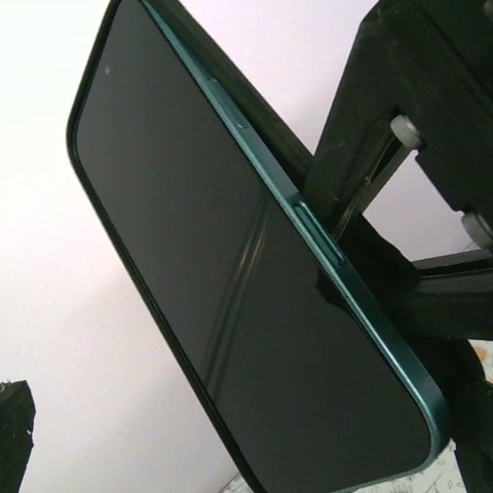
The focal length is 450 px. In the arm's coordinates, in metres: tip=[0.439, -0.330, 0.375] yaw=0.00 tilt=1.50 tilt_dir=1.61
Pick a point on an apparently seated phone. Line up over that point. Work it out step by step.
Apparently seated phone: at (323, 401)
Spot straight below the gripper: (316, 483)
Gap right in the picture ≈ 0.013 m
Gap up in the picture ≈ 0.007 m
Picture right, in the arm's axes = (cos(yaw), sin(yaw)) = (cos(0.00), sin(0.00)) = (1.000, 0.000)
Picture up, in the arm's axes = (-sin(yaw), cos(yaw)) = (0.000, 1.000)
Move = gap right × picture right + gap up × picture up = 0.013 × (1.000, 0.000) + 0.007 × (0.000, 1.000) = (0.013, 0.007) m
Target = tip + move = (0.439, -0.330) + (0.013, 0.007) = (0.452, -0.323) m
Length of the move = √(0.013² + 0.007²) = 0.015 m
Lined up before the move (within 0.02 m)? 0.015 < 0.02, so yes
